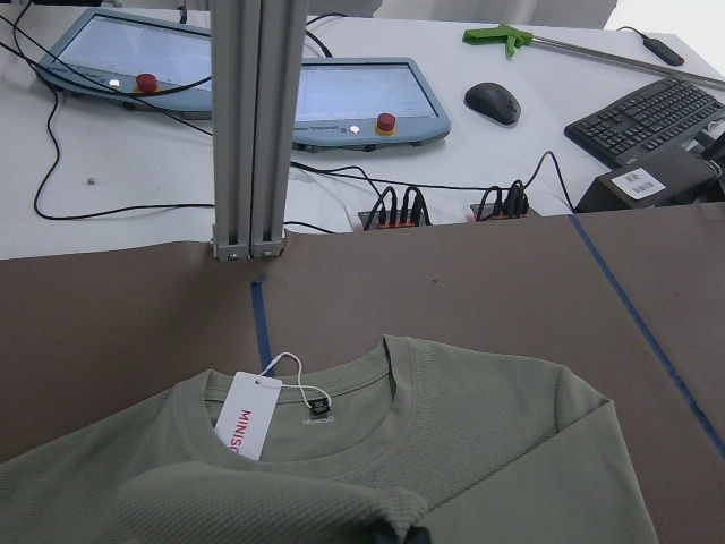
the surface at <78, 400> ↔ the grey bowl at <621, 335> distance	no grey bowl in view
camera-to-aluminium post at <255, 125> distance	416 millimetres
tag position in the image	<248, 416>
